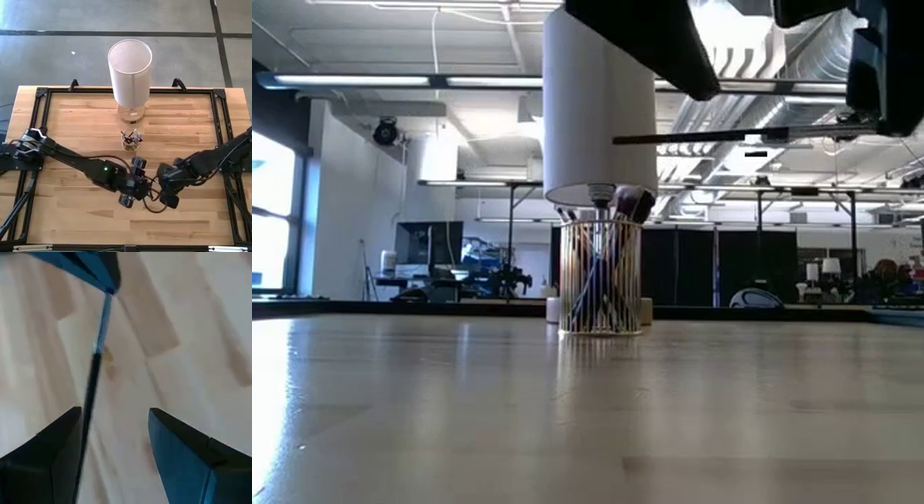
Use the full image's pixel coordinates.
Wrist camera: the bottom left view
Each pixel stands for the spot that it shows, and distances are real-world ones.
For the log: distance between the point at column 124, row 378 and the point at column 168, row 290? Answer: 10.7 centimetres.
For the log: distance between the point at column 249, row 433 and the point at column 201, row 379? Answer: 6.2 centimetres.
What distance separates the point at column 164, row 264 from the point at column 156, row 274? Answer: 1.4 centimetres.
